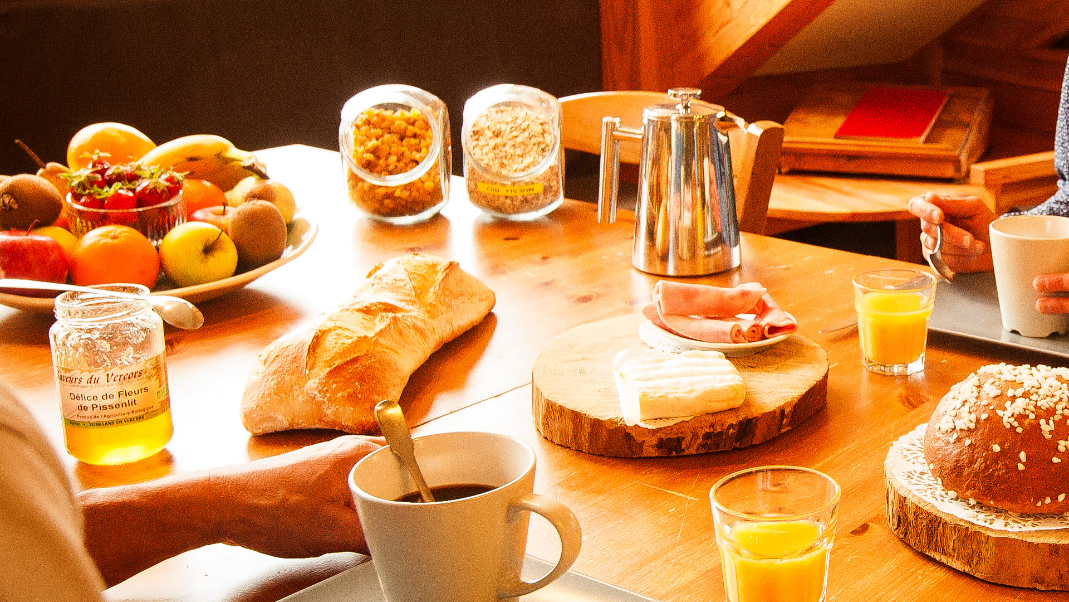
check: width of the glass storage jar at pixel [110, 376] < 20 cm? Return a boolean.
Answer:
true
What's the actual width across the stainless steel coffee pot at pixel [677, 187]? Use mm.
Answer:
145 mm, roughly.
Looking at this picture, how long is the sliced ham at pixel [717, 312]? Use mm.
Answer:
close to 138 mm
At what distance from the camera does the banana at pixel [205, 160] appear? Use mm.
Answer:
Close to 1930 mm.
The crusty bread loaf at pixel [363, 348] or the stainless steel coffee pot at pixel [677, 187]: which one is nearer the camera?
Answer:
Pretty sure it's the crusty bread loaf.
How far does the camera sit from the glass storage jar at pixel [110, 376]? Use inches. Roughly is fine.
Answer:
It's roughly 50 in from the lens.
